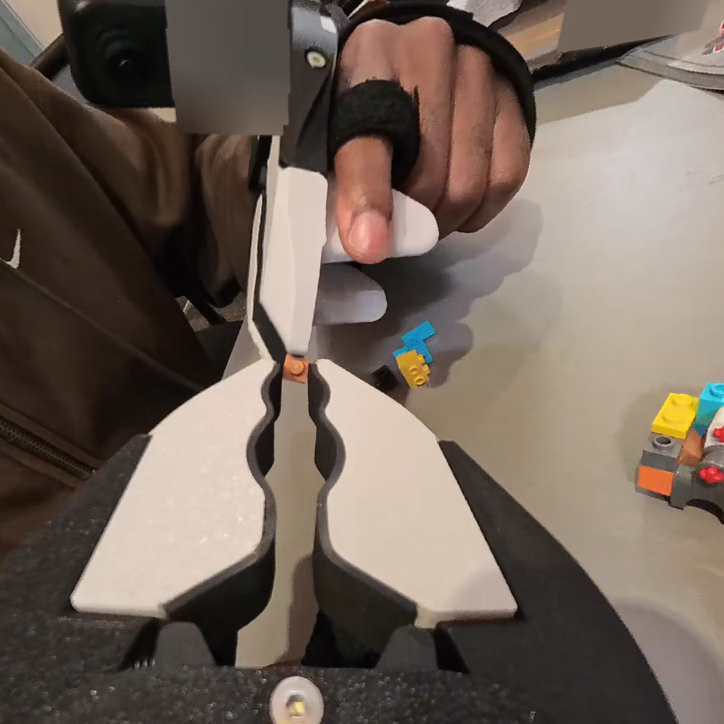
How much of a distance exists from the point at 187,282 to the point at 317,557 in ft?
1.351

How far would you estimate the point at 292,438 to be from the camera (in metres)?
0.238

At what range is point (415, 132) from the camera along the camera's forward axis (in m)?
0.156

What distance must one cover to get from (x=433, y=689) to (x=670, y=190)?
256 millimetres

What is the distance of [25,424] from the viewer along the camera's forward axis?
0.753 ft

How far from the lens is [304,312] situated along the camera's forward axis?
0.137 metres

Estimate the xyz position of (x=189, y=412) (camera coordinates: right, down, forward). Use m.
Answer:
(-0.040, 0.012, 0.097)

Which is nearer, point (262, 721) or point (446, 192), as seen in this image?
point (262, 721)

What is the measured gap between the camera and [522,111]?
0.203m

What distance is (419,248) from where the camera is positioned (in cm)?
15.9

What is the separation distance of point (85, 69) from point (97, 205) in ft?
0.546

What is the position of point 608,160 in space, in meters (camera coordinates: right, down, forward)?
(0.126, -0.106, 0.273)

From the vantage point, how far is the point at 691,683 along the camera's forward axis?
12.3cm

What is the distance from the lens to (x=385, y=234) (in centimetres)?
14.3

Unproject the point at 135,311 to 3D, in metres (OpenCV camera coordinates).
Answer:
(-0.177, -0.038, 0.323)

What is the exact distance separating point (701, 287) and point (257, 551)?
0.203 meters

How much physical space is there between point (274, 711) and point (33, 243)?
31.9 cm

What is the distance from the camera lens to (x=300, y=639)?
165mm

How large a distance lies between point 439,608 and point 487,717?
1.5cm
